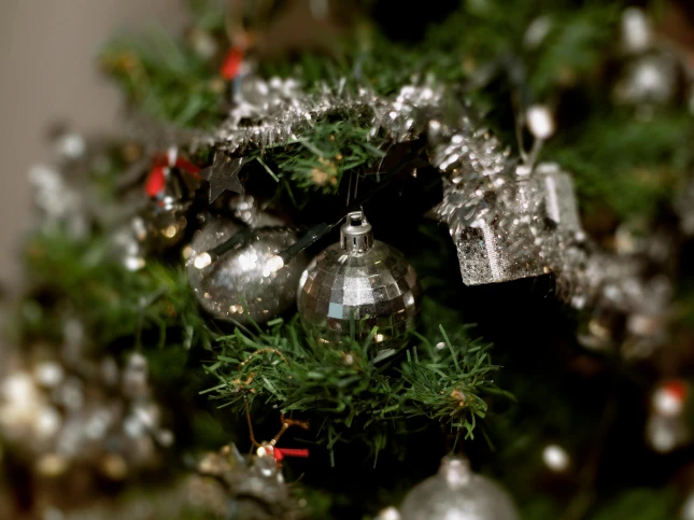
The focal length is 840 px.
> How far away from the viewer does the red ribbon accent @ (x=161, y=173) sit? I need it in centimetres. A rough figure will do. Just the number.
47
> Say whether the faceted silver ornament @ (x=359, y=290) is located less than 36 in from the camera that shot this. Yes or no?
Yes.
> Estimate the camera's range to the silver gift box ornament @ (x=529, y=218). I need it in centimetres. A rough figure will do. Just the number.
42
